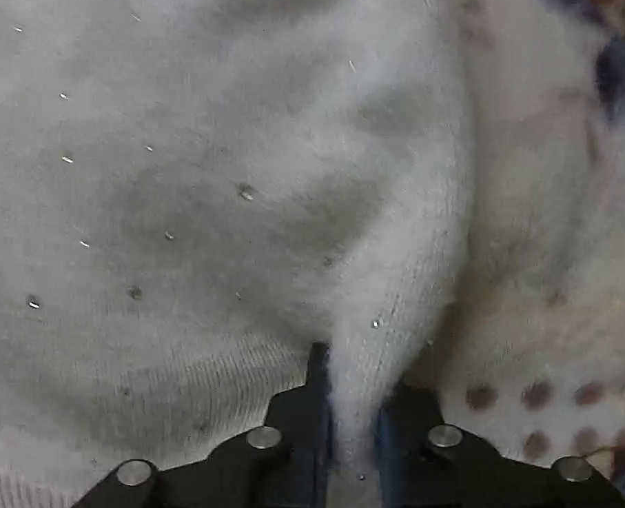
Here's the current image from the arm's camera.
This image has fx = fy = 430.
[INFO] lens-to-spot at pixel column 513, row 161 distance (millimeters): 113
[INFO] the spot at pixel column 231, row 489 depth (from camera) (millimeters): 67
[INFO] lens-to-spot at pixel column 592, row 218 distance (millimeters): 112
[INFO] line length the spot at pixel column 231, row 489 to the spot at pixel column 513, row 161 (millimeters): 113
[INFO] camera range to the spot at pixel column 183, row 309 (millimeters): 117
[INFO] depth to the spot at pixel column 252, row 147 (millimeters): 117
